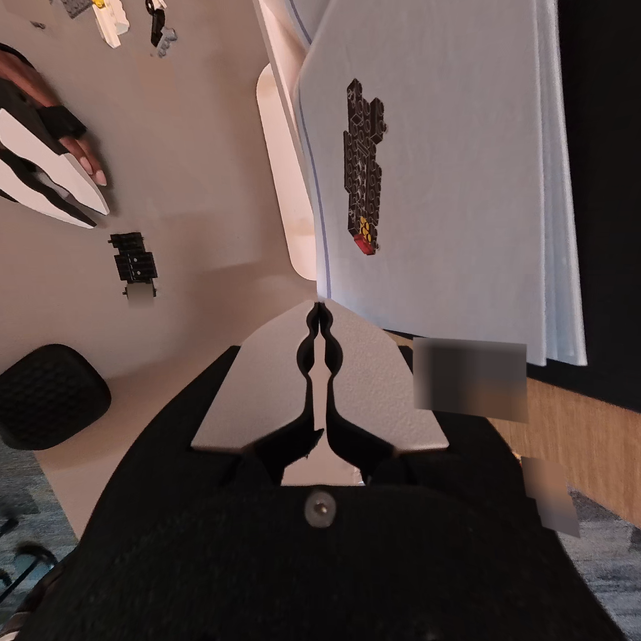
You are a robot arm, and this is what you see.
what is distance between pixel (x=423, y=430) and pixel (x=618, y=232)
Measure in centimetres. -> 5.7 centimetres.
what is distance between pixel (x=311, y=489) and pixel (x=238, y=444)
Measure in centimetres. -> 2.2 centimetres.
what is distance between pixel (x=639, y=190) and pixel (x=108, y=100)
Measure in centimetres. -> 43.9 centimetres.
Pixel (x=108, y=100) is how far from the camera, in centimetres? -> 29.6 centimetres.
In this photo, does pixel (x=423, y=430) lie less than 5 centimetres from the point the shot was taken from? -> No.
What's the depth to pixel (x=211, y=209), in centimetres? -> 31.9 centimetres.
